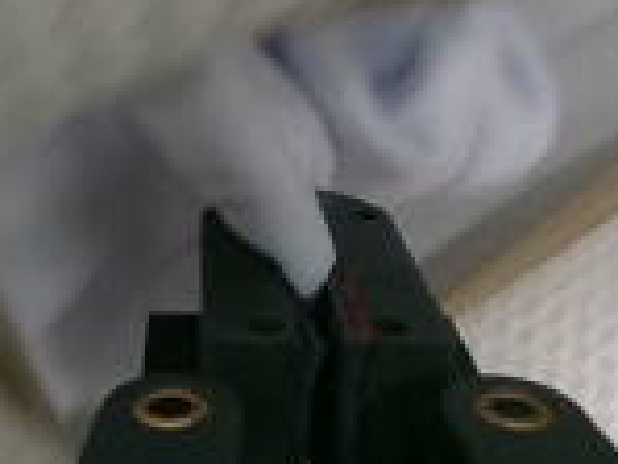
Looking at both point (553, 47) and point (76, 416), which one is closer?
point (76, 416)

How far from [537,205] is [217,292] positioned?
0.069 metres

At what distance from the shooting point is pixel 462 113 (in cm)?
12.4

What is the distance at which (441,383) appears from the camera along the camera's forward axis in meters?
0.080

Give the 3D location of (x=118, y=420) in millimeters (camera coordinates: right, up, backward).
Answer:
(-15, -15, -69)

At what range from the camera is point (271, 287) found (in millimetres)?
89

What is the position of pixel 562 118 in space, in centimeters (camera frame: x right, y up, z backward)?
(3.9, 1.8, -14.7)

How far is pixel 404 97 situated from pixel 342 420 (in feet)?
0.169

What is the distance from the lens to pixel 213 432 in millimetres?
69

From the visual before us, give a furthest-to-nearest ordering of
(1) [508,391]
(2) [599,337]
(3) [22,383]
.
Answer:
(2) [599,337], (3) [22,383], (1) [508,391]

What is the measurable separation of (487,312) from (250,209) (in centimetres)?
5.0

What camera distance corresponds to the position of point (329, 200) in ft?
0.354

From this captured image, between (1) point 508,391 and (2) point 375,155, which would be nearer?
(1) point 508,391

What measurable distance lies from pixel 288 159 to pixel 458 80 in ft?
0.120

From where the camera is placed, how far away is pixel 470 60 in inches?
4.93

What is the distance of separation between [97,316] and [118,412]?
42mm

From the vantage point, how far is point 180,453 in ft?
0.217

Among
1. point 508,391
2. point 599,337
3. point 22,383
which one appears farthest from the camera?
point 599,337

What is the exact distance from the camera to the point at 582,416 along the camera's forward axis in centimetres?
7.4

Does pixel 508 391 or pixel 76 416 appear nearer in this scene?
pixel 508 391

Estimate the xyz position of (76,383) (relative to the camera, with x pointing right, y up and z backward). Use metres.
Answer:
(-0.029, -0.019, -0.108)

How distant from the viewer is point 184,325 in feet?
0.304
